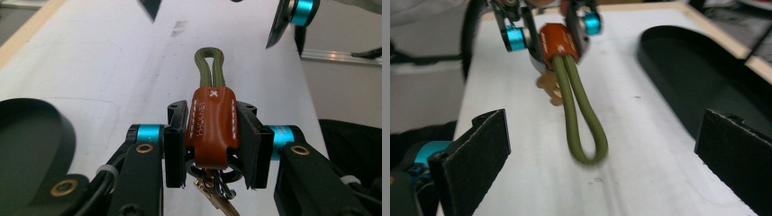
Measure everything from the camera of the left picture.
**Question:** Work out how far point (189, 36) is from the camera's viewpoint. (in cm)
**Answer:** 36.2 cm

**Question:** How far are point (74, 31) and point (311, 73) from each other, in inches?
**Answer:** 44.9 in

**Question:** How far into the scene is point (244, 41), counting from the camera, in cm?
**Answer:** 34.7 cm

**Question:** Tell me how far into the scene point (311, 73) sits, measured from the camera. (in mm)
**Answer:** 1084 mm

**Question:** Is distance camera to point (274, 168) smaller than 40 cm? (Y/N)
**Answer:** Y

